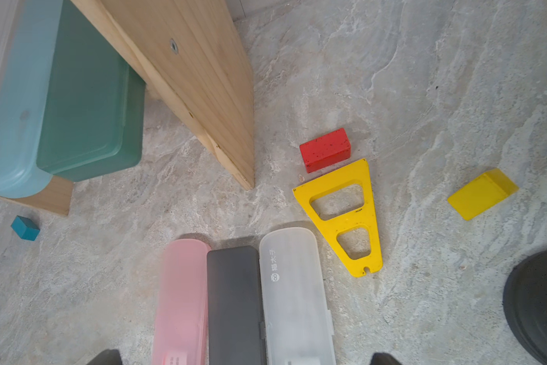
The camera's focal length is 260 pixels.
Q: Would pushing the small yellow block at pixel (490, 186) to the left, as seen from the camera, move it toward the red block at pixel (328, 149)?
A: yes
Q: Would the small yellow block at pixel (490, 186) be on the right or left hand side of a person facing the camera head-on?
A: left
